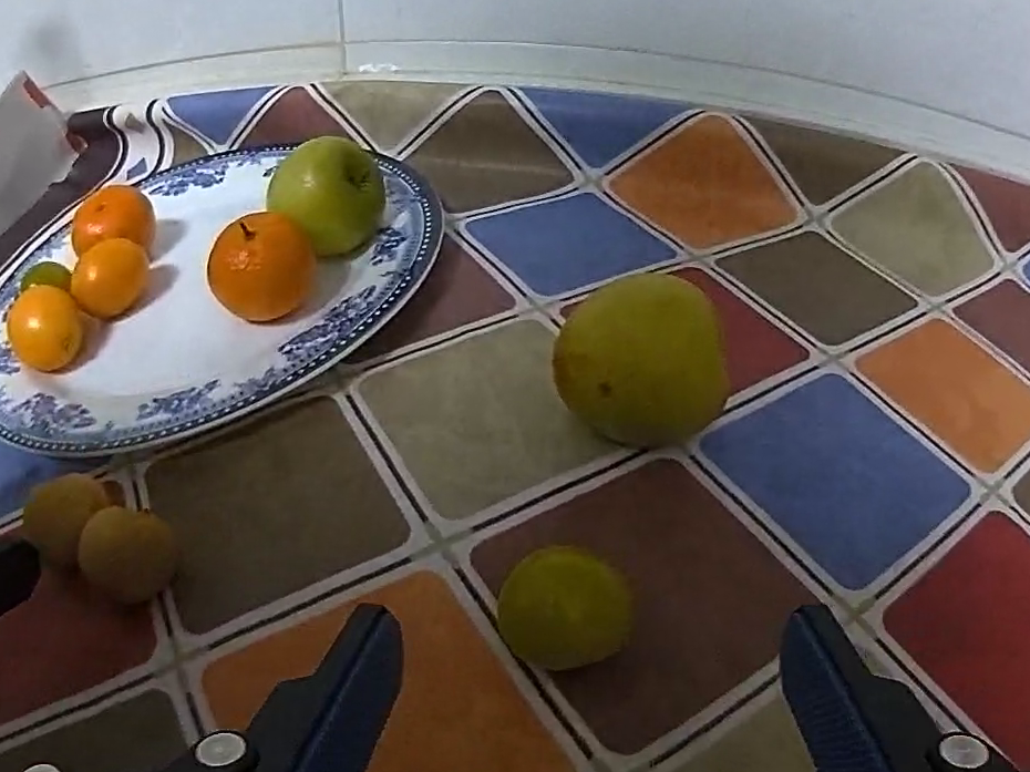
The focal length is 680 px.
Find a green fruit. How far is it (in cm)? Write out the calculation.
Position in the image: (639, 368)
Endpoints: (554, 375), (723, 349)
Size in the image = √((723 − 554)² + (375 − 349)²) = 171 px
True size ≈ 4.6 cm
Distance = focal length × true size / size in the image = 680 × 4.6 / 171 = 18.3 cm
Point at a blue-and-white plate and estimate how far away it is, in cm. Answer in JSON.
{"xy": [178, 368], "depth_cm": 21.1}
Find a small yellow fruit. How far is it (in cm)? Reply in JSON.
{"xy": [129, 553], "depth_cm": 14.0}
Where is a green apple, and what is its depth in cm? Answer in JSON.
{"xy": [332, 187], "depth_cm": 23.5}
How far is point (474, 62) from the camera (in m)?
0.318
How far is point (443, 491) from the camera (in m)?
0.186
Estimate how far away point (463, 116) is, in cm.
31.0
